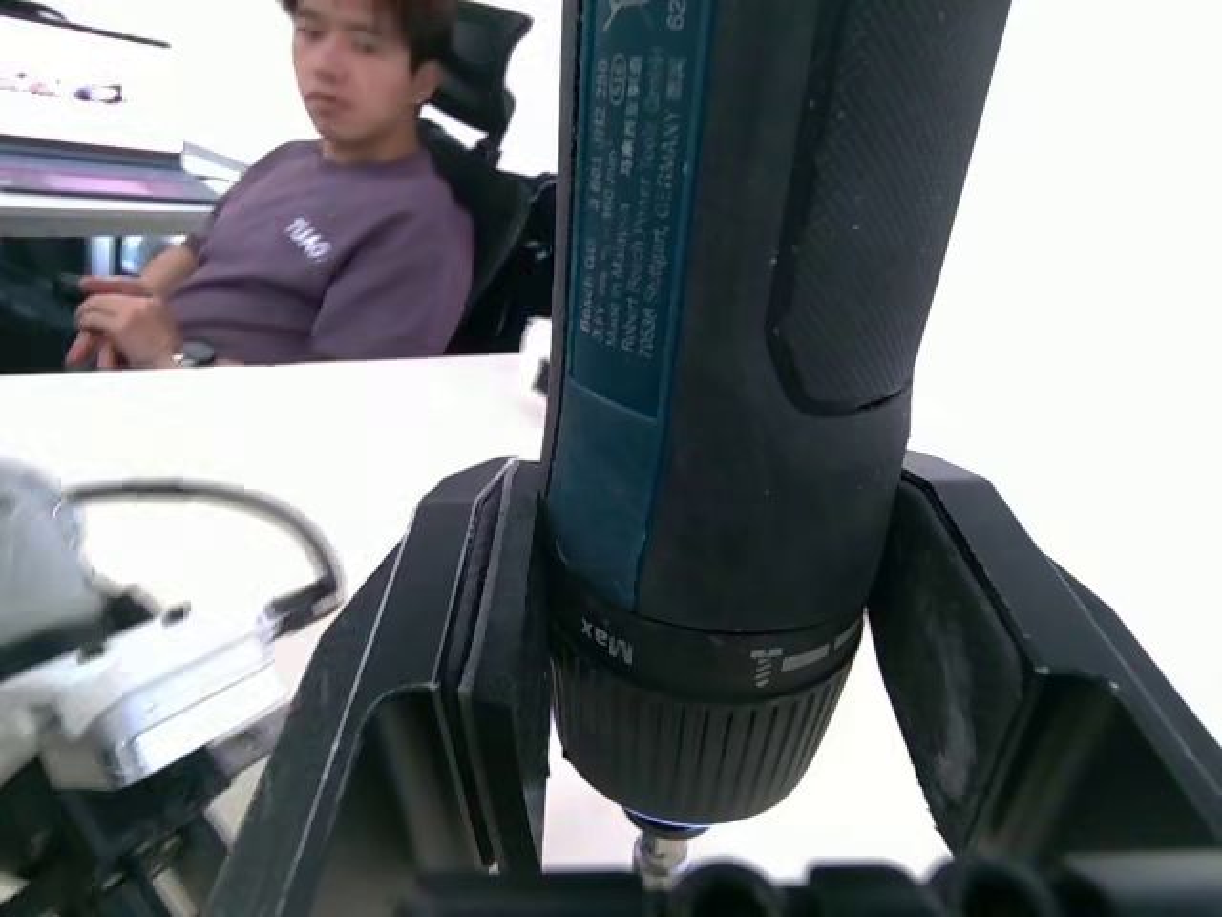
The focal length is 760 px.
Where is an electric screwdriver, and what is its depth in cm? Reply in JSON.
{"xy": [766, 157], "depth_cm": 5.6}
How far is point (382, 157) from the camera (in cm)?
93.8
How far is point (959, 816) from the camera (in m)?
0.066
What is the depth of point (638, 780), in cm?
8.5
